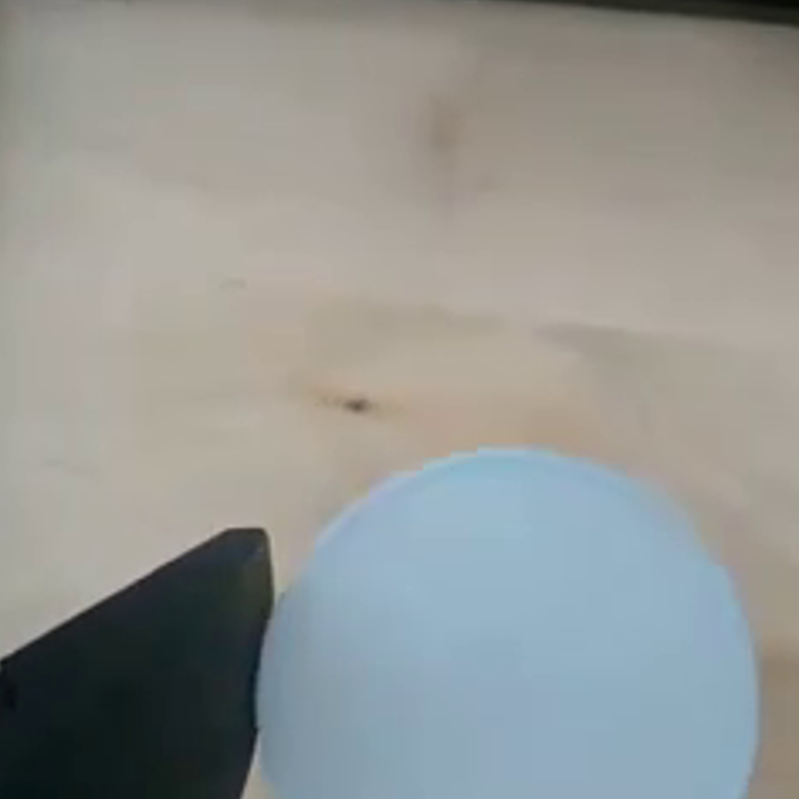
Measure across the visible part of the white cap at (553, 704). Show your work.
True span ~ 4.3 cm
Edges: (258, 704), (760, 704)
Apparent span = 760 - 258 = 502 px
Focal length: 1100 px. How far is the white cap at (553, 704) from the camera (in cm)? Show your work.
Depth = focal length * true span / apparent span = 1100 * 4.3 / 502 = 9.4 cm
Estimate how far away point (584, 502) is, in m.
0.096
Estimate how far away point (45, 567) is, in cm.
16.6
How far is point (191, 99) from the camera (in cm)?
17.2
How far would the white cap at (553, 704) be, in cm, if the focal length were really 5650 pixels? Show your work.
Depth = focal length * true span / apparent span = 5650 * 4.3 / 502 = 48.4 cm
